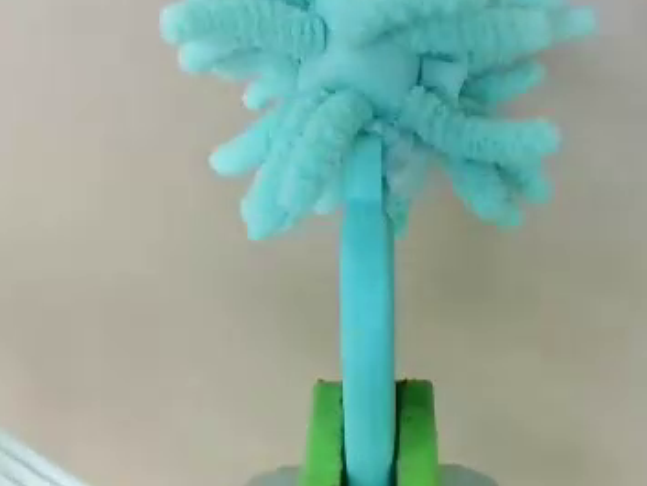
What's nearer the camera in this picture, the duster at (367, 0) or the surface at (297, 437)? The duster at (367, 0), I think.
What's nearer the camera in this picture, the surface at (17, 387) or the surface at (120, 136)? The surface at (120, 136), I think.
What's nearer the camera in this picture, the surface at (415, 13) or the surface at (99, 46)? The surface at (415, 13), I think.
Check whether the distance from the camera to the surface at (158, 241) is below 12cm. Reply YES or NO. NO
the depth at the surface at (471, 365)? Looks like 27.9cm.
